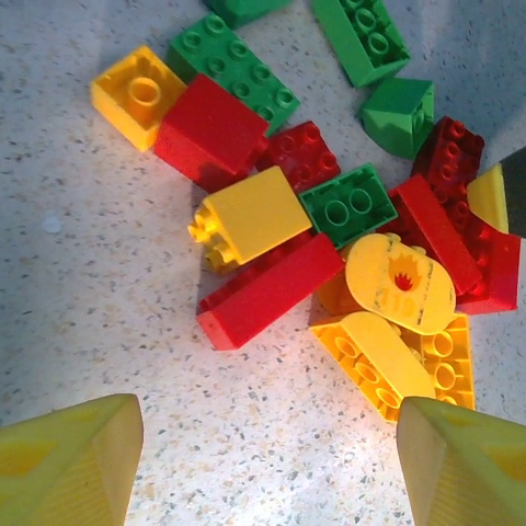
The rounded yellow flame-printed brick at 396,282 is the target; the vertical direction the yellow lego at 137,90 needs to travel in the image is down.
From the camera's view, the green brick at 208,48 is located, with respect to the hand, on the left.
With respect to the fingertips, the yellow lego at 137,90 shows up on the left side of the frame.
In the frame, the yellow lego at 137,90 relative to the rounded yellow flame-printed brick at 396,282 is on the left.
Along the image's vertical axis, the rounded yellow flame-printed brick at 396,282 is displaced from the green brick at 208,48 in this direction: down.
